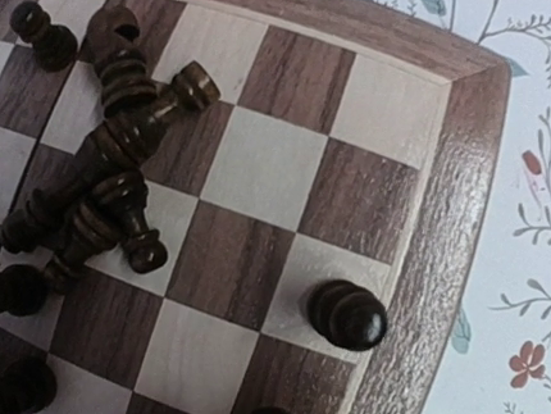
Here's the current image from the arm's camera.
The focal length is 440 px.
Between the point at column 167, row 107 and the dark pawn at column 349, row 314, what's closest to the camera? The dark pawn at column 349, row 314
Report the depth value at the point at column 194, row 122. 5in
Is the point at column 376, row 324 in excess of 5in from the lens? No
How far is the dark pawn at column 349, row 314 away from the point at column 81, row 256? 3in
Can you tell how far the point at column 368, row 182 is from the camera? 5in
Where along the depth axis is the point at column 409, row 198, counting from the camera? 5in
